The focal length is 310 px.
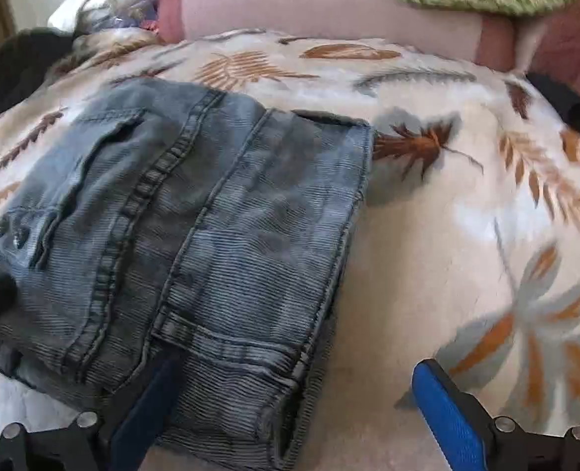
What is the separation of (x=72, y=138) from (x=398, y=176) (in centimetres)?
23.1

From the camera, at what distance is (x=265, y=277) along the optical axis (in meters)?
0.12

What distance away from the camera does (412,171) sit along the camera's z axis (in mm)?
205

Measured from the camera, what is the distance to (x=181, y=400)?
9.2 cm

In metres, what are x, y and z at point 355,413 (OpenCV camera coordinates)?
(0.027, 0.072, 0.106)

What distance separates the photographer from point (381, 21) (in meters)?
0.47

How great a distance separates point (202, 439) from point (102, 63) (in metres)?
0.66

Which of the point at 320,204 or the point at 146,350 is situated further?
the point at 320,204

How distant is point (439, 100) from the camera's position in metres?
0.28

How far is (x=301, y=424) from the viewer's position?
0.10 metres

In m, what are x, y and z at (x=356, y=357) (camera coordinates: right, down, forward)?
(0.029, 0.052, 0.122)

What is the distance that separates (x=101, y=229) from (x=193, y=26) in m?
0.64

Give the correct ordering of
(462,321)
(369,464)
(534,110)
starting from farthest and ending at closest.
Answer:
1. (534,110)
2. (462,321)
3. (369,464)

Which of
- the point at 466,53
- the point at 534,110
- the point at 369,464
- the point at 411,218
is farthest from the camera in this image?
the point at 466,53

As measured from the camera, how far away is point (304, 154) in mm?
167

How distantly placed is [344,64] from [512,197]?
277mm

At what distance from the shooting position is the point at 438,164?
210mm

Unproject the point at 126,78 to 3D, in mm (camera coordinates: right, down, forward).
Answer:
(-253, -255, 383)

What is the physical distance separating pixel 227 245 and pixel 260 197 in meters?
0.03

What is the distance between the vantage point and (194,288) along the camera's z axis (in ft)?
0.37

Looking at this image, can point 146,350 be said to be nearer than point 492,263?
Yes

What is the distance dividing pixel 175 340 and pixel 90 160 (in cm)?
11.5

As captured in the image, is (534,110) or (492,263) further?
(534,110)
